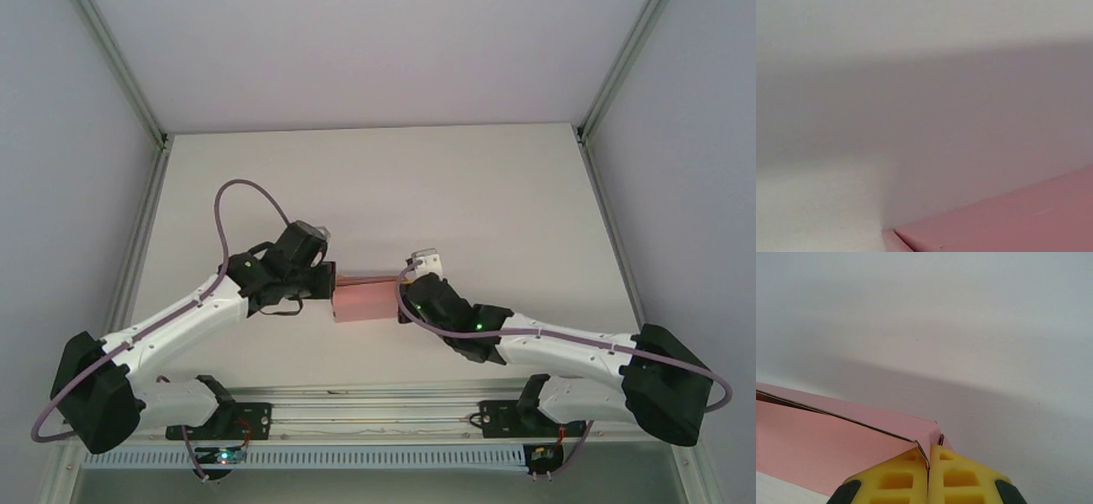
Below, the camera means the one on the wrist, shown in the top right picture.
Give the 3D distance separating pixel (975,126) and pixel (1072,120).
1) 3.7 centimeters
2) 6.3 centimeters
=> 2)
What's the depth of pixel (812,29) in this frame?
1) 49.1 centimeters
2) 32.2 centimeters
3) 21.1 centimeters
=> 3)
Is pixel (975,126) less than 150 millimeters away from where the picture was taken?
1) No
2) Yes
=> 1)
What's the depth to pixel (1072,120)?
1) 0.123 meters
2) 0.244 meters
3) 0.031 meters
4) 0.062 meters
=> 2)
